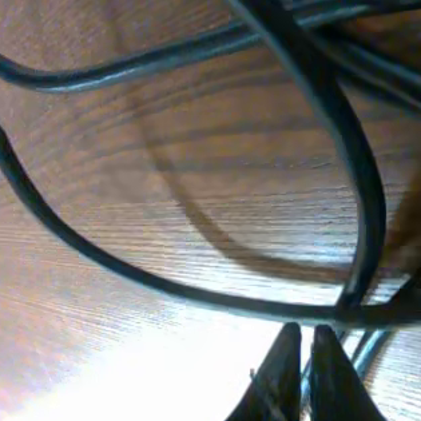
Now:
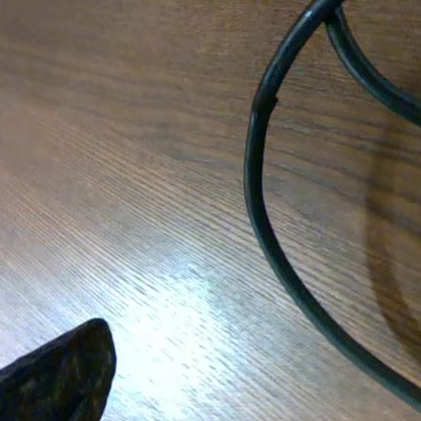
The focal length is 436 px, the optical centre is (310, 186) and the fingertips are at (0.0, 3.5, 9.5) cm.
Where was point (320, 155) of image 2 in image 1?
[108, 146]
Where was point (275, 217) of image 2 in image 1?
[116, 213]
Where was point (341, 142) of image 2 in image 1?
[110, 126]
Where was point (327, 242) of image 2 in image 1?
[153, 212]
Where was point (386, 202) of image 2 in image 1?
[162, 154]
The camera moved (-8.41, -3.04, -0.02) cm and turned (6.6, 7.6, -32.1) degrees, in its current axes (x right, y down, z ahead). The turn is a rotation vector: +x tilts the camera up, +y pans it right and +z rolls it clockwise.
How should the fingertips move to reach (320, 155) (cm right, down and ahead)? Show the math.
In image 1: (108, 146)
Lens distortion: small
Without the rotation = (108, 146) rotated by (-6.6, -7.6, 32.1) degrees = (83, 71)
Disparity in x = 83 − 320 = -237 px
Pixels from centre = 83 − 310 = -227 px
Depth = (focal length × move right − pixels from centre × move ahead) / disparity = (436 × (-8.41) − (-227) × (-0.02)) / (-237) = (-3666.76 − 4.54) / (-237) = -3671.3 / (-237) = 15.5 cm
Right of the camera = (x − centre x) × depth / focal length = (320 − 310) × 15.5 / 436 = 0.4 cm
Down from the camera = (y − centre y) × depth / focal length = (155 − 186) × 15.5 / 436 = -1.1 cm
Offset = (right, down, depth) − fingertips = (0.4, -1.1, 15.5) − (0.0, 3.5, 9.5) = (0.4, -4.6, 6.0) cm
Between the fingers? no
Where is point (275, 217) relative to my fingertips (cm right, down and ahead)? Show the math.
In image 1: (116, 213)
Lens distortion: small
Without the rotation = (116, 213) rotated by (-6.6, -7.6, 32.1) degrees = (48, 133)
Disparity in x = 48 − 275 = -227 px
Pixels from centre = 48 − 310 = -262 px
Depth = (focal length × move right − pixels from centre × move ahead) / disparity = (436 × (-8.41) − (-262) × (-0.02)) / (-227) = (-3666.76 − 5.24) / (-227) = -3672 / (-227) = 16.2 cm
Right of the camera = (x − centre x) × depth / focal length = (275 − 310) × 16.2 / 436 = -1.3 cm
Down from the camera = (y − centre y) × depth / focal length = (217 − 186) × 16.2 / 436 = 1.2 cm
Offset = (right, down, depth) − fingertips = (-1.3, 1.2, 16.2) − (0.0, 3.5, 9.5) = (-1.3, -2.3, 6.7) cm
Between the fingers? no
